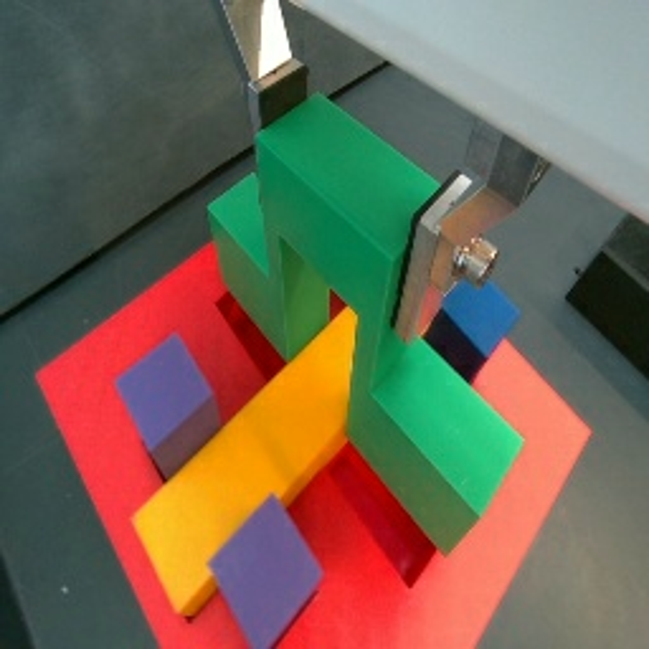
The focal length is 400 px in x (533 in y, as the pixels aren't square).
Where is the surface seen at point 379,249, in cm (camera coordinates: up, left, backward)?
(1.7, -1.8, -11.7)

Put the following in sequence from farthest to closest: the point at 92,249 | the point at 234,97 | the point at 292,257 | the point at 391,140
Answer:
the point at 391,140, the point at 234,97, the point at 92,249, the point at 292,257

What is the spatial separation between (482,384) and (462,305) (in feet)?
0.213

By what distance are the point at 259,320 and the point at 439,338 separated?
0.320ft

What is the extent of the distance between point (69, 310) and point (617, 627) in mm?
406

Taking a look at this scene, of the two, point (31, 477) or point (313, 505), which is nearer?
point (313, 505)

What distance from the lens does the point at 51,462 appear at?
10.06 inches

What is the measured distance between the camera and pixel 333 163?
0.441 feet

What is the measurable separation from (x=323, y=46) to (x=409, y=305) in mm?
352

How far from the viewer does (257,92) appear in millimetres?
135

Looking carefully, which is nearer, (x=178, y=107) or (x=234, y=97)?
(x=178, y=107)

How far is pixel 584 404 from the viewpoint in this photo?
0.993 feet

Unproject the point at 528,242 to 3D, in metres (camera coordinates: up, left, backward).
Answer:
(0.059, -0.197, -0.367)

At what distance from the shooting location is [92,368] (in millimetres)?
225

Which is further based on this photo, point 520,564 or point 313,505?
point 520,564

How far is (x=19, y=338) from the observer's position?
28.9cm

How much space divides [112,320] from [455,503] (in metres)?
0.204

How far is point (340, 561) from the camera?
0.643ft

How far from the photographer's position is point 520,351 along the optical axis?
318mm

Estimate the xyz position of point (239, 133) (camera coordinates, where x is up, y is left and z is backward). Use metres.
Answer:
(0.136, 0.072, -0.371)

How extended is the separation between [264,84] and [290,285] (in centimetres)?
6.8

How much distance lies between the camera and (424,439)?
0.499 feet

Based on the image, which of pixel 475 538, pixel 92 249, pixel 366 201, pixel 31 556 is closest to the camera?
pixel 366 201
